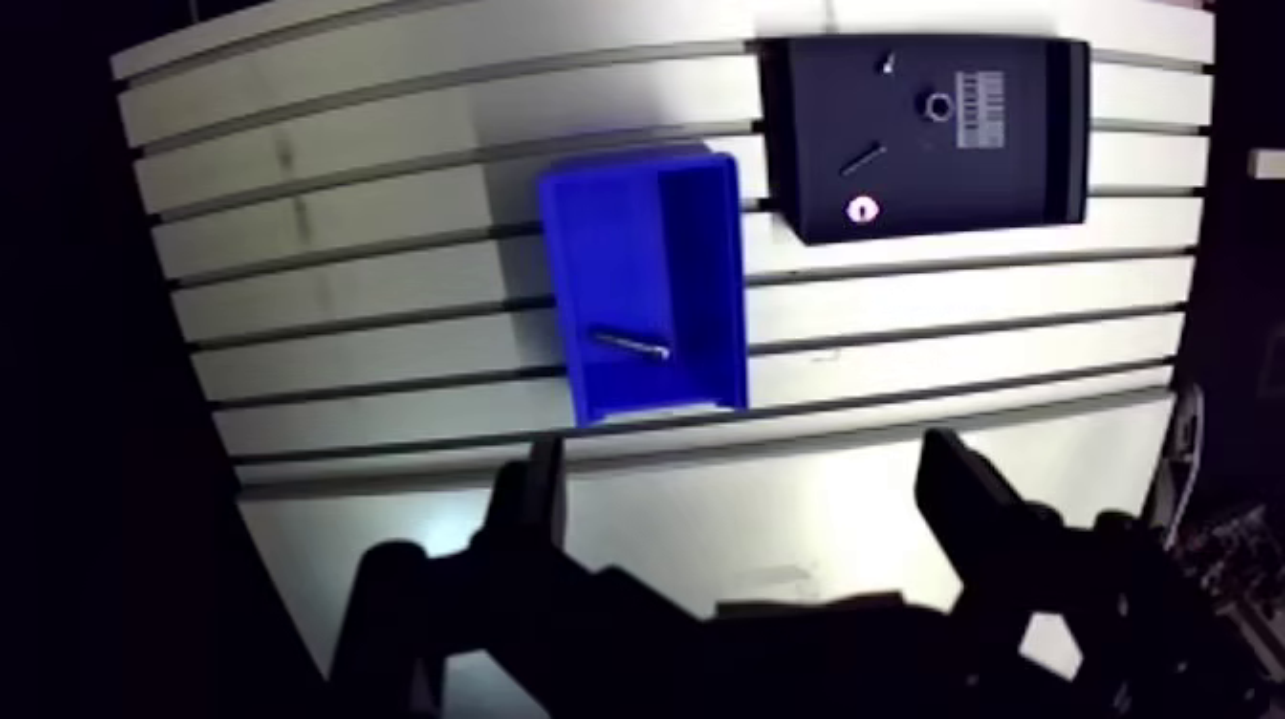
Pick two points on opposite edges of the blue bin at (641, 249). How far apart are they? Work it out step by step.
True size ≈ 10.2 cm
Edge pixels: (554, 293), (743, 276)
Apparent size = √((743 - 554)² + (293 - 276)²) = 190 px
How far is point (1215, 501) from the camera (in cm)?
177.0
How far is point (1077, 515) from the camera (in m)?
0.556
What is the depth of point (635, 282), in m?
0.463
